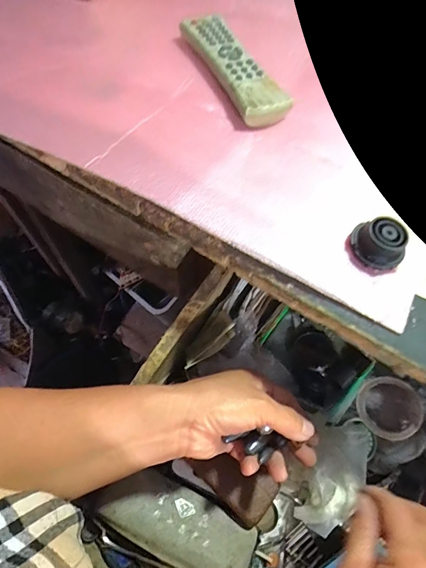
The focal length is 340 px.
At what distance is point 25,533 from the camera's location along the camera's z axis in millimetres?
188

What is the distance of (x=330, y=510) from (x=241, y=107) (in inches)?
14.67

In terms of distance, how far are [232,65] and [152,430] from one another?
33.4 cm

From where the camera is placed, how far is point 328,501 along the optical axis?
31.5 cm

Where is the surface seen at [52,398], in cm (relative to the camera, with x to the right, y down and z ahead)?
(-12.3, 8.8, 26.5)

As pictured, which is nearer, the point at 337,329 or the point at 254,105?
the point at 337,329

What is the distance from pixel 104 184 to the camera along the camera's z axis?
11.39 inches

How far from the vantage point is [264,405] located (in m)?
0.271

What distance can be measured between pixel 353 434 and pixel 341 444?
0.059 ft

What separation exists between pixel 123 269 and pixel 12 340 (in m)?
0.365

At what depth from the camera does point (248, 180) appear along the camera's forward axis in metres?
0.285

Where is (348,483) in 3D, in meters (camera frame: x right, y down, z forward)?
(0.124, 0.183, 0.317)

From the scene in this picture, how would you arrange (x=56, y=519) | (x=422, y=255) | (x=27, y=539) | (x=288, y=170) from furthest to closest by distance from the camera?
(x=288, y=170) > (x=422, y=255) > (x=56, y=519) > (x=27, y=539)

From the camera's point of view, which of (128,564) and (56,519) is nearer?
(56,519)

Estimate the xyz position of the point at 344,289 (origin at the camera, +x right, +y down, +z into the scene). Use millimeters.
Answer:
(94, 4, 246)

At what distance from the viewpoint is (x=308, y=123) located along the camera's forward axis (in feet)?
1.072

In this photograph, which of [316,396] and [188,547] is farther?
[316,396]

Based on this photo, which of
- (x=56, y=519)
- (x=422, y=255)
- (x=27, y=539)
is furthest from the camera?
(x=422, y=255)

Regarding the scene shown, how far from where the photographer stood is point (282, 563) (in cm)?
34.2

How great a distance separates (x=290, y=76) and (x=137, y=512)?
455 millimetres

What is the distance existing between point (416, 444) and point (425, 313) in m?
0.178

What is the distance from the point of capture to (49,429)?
0.245 meters

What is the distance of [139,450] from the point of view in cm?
25.9
